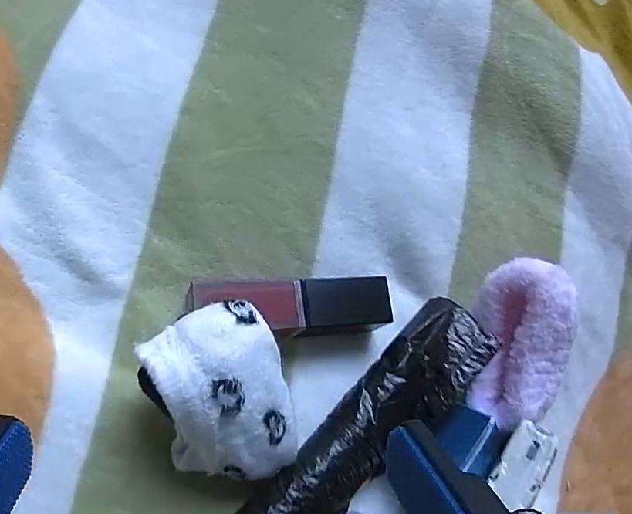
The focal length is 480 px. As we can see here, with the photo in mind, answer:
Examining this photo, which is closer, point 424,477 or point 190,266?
point 424,477

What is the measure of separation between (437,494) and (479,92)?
0.197m

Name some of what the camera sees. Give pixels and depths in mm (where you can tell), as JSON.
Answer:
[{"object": "black roll", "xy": [354, 440]}, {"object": "lipstick", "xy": [292, 305], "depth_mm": 168}, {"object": "white sock", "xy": [223, 397]}]

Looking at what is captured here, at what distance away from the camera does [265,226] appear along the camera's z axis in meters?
0.184

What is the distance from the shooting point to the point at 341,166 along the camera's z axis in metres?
0.194

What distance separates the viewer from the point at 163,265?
17.0cm

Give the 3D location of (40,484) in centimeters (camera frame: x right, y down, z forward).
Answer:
(-9.5, 8.0, 13.3)

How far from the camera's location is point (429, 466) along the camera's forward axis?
9.4 centimetres

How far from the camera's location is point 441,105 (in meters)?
0.214

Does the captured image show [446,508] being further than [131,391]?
No

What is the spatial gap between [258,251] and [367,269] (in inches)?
1.77

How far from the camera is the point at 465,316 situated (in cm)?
18.2

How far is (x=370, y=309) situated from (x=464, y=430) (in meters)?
0.061

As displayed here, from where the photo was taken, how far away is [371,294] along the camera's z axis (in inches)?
7.17

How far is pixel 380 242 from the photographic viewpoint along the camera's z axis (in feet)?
0.642

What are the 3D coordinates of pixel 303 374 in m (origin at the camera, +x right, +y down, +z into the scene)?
(-0.004, 0.044, 0.176)

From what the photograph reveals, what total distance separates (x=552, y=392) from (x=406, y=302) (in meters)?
0.075

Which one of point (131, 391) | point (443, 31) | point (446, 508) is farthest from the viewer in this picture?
point (443, 31)
